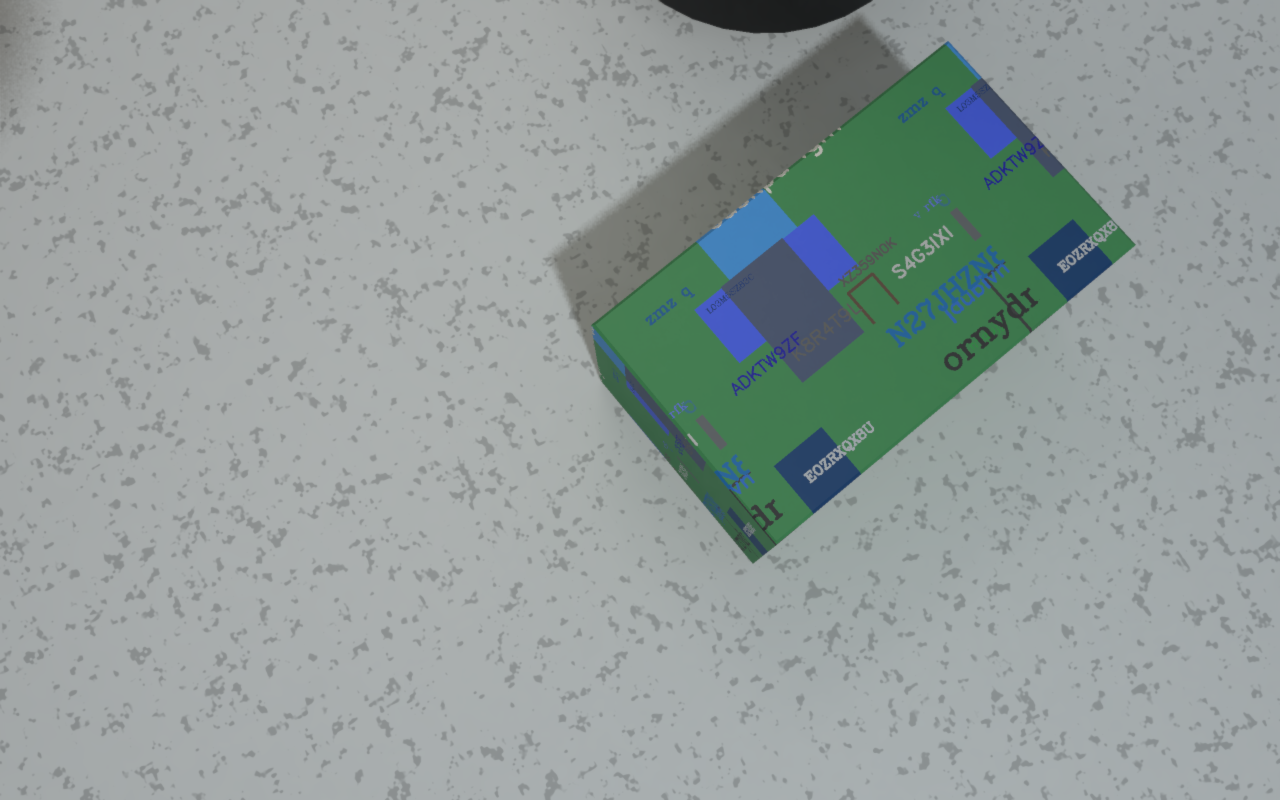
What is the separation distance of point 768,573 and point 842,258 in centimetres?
10.4

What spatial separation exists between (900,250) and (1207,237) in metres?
0.132

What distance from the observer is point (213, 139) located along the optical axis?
424mm

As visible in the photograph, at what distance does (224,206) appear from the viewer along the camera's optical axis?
0.420m

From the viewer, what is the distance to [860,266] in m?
0.341

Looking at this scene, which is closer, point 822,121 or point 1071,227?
point 1071,227

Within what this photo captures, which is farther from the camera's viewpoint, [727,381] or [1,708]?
[1,708]

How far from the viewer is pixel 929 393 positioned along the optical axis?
0.335 meters

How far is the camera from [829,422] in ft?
1.095

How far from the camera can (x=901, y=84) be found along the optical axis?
34.9 centimetres

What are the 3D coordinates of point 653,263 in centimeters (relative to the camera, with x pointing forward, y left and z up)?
(41.6, -0.4, 4.1)

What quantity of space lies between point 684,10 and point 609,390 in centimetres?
12.0

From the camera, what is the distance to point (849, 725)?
392 mm

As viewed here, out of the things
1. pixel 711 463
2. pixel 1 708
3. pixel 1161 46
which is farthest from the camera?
pixel 1161 46

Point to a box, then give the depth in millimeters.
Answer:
(852,299), 339 millimeters

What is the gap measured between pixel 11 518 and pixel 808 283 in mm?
243

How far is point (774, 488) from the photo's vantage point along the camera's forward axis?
0.331 metres

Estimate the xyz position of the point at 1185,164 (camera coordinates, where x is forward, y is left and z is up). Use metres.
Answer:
(0.421, -0.167, 0.072)
